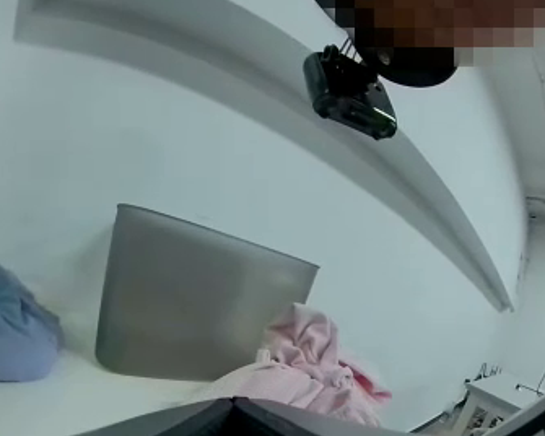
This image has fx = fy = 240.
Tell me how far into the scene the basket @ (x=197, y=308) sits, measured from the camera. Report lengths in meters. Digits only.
0.319

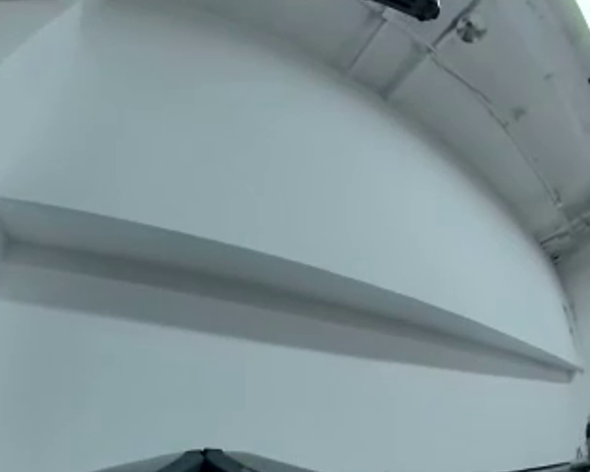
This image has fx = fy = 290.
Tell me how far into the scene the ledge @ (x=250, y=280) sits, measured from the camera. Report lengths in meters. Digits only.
0.716

